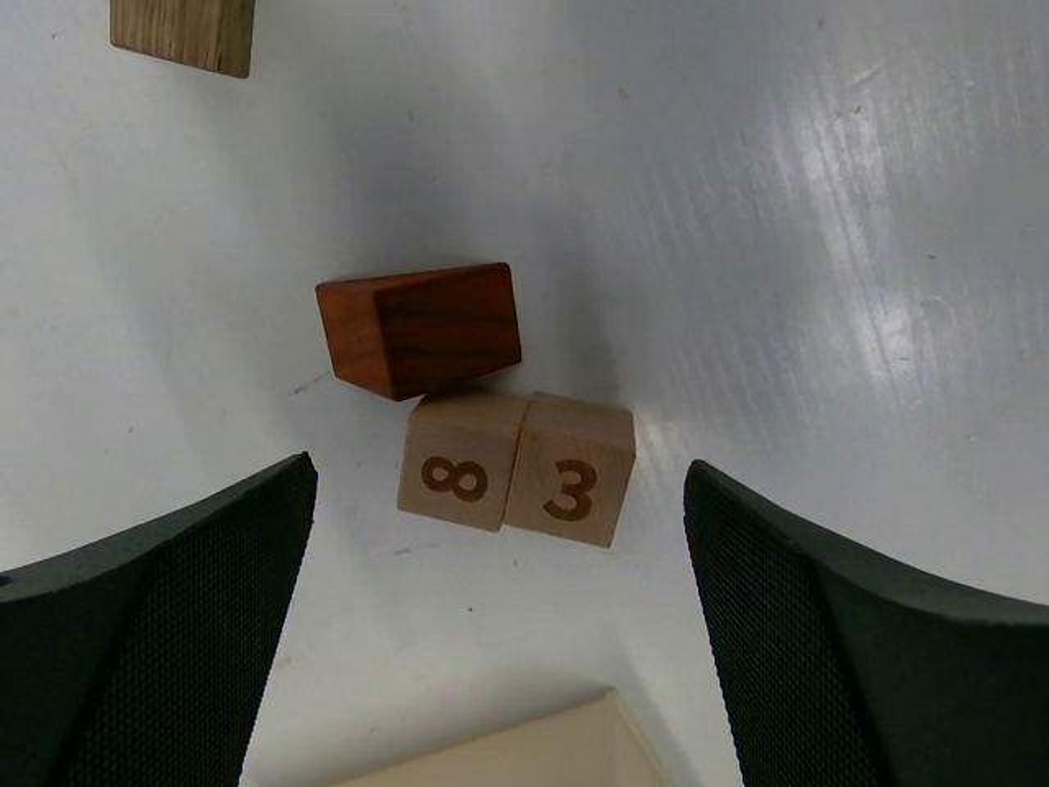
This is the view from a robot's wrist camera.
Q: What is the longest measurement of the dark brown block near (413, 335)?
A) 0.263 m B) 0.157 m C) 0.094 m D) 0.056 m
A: D) 0.056 m
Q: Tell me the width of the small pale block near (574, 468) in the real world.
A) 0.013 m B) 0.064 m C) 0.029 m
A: C) 0.029 m
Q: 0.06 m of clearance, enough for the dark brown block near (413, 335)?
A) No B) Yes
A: B) Yes
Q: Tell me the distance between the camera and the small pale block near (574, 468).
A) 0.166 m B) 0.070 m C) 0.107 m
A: A) 0.166 m
